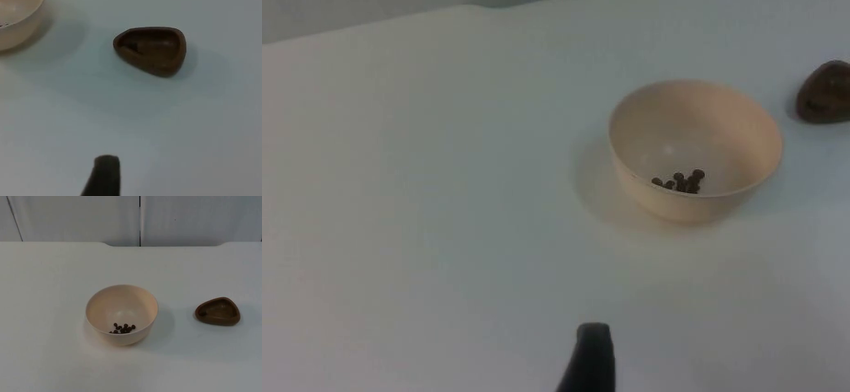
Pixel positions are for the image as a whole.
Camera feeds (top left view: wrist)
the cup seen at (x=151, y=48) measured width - 0.089 m
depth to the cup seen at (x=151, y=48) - 0.524 m
